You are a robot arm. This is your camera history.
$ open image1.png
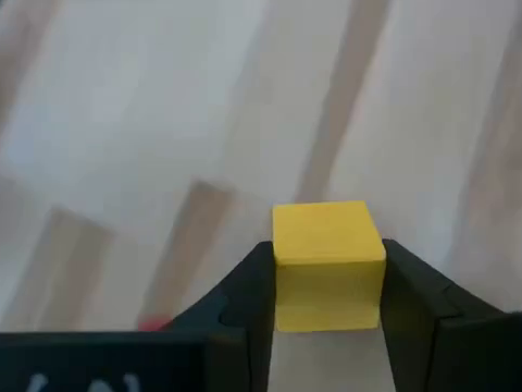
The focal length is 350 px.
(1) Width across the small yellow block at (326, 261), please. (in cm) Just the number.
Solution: 2.9
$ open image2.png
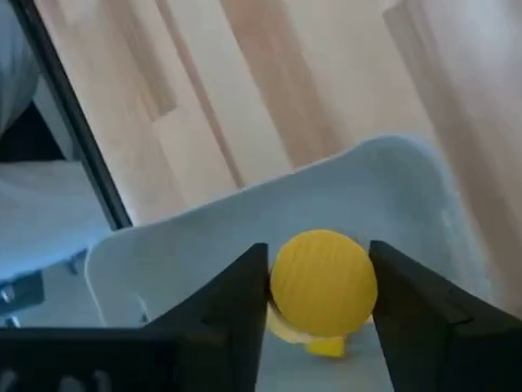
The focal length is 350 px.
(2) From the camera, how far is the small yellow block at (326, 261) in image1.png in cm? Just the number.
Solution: 8.8
